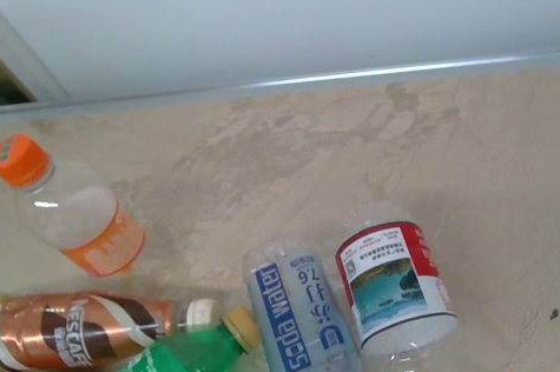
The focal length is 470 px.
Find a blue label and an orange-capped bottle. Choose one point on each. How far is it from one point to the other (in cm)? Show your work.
Blue label: at (285, 331), depth ≈ 28.7 cm
Orange-capped bottle: at (66, 203), depth ≈ 31.1 cm
Difference in the image plane ≈ 17.0 cm
Depth difference = 31.1 - 28.7 = 2.4 cm
Distance = √(difference in the image plane² + depth difference²) = √(17.0² + 2.4²) = 17.2 cm
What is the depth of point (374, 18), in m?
0.519
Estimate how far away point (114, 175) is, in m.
0.502
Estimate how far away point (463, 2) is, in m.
0.487
